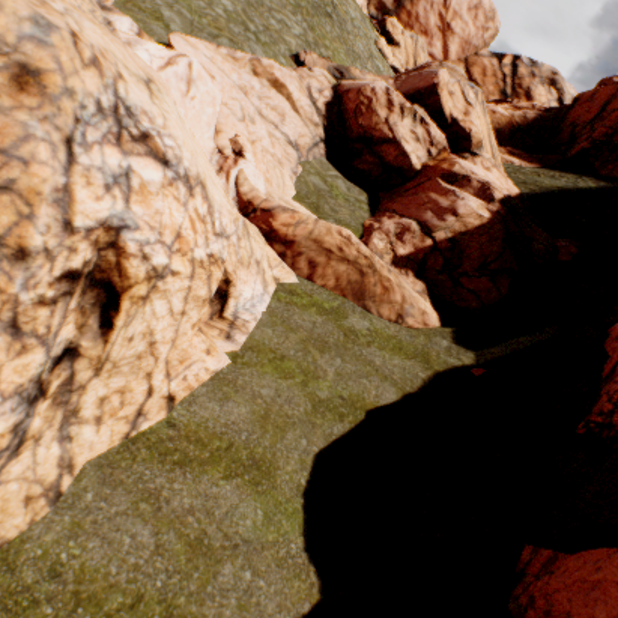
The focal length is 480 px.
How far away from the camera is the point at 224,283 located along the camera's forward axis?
40.2 ft

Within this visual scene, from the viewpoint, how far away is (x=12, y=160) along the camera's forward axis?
6443 mm

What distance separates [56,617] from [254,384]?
5.48 meters

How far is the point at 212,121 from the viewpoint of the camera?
51.7 feet

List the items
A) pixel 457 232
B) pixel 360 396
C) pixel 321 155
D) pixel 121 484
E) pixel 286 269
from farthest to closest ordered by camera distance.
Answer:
pixel 321 155 > pixel 457 232 > pixel 286 269 > pixel 360 396 > pixel 121 484

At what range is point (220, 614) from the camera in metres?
8.17

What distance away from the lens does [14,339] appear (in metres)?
6.71

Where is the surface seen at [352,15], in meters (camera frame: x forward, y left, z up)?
(42.25, -4.06, 27.07)

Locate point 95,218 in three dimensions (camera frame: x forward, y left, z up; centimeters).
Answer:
(729, 306, 134)

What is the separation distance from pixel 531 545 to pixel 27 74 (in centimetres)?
1182

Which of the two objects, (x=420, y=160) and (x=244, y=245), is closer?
(x=244, y=245)

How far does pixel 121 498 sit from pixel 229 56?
19.4 meters

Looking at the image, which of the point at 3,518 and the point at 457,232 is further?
the point at 457,232

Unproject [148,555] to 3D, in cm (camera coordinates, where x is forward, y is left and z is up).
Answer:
(847, 255, -396)

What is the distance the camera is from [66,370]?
7988 mm

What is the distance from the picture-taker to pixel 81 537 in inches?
330

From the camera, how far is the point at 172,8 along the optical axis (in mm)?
22722

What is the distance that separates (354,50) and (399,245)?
86.8ft

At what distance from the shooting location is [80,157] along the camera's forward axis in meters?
7.06

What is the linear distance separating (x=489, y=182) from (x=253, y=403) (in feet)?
55.8

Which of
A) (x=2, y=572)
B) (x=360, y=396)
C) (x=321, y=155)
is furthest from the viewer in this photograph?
(x=321, y=155)

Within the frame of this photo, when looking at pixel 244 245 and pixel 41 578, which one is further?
pixel 244 245

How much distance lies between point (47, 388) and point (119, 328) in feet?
4.46
